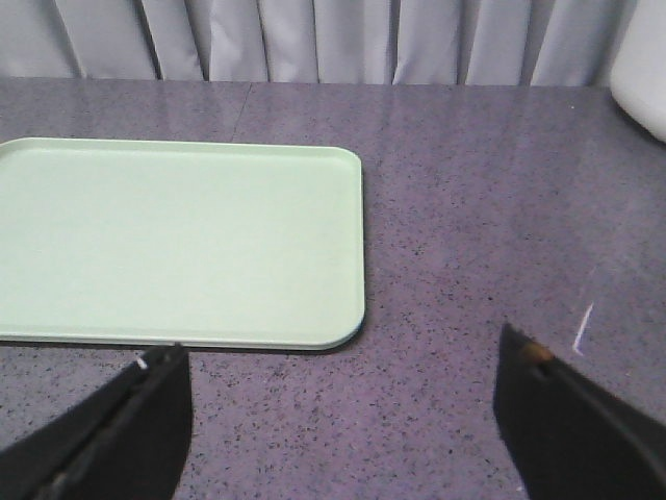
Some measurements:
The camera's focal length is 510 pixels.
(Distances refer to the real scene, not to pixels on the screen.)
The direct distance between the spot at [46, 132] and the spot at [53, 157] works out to 2.7 inches.
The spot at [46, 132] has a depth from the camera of 22.7 inches.
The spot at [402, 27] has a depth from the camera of 25.4 inches.
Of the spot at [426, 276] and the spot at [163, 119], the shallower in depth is the spot at [426, 276].
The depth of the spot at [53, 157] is 20.8 inches.
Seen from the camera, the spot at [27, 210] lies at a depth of 18.0 inches.
